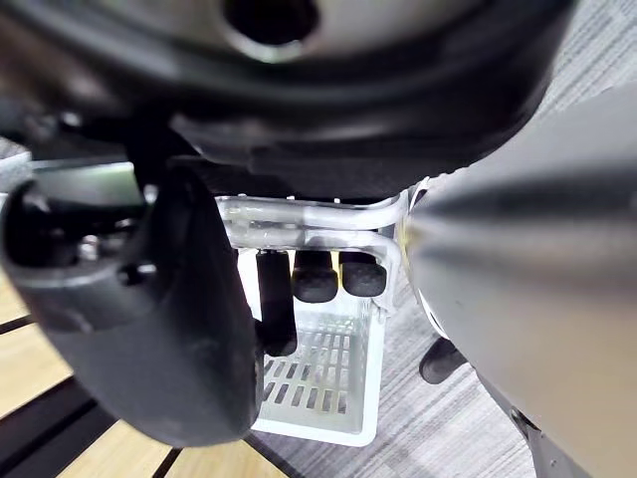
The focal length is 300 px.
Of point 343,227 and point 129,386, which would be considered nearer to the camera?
point 129,386

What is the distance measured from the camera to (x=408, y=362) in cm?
67.9

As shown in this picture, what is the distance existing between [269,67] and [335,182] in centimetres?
3.2

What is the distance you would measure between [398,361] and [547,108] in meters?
0.591

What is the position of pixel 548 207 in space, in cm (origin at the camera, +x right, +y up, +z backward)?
(4.1, 0.6, -5.4)

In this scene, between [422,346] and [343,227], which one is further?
[422,346]

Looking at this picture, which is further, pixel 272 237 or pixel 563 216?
pixel 272 237

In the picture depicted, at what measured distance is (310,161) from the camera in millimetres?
57

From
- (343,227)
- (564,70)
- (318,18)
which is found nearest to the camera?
(318,18)

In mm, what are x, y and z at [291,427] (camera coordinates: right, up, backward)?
(-34, -189, -310)

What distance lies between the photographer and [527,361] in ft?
0.239

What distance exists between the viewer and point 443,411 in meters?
0.697

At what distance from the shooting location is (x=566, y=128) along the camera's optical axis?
0.233 ft

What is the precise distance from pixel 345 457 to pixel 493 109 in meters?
0.920

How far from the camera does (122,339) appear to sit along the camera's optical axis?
0.155 ft

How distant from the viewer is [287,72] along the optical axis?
0.145 feet

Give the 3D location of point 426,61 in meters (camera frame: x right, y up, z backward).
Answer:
(0.015, 0.027, -0.045)

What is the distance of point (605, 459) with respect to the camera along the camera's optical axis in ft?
0.214

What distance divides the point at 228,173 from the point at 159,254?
0.099ft

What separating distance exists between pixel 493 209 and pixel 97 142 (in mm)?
81

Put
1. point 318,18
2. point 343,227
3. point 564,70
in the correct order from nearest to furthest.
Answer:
1. point 318,18
2. point 343,227
3. point 564,70

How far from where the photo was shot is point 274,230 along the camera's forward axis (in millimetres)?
94
